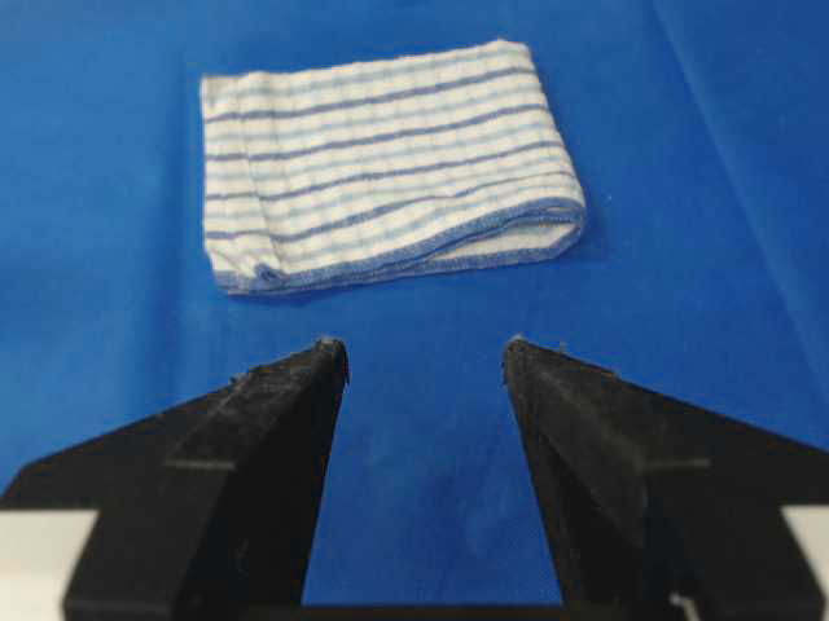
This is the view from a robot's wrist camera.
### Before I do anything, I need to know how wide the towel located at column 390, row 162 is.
~7.2 inches

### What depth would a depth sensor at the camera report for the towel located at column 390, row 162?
~17.1 inches

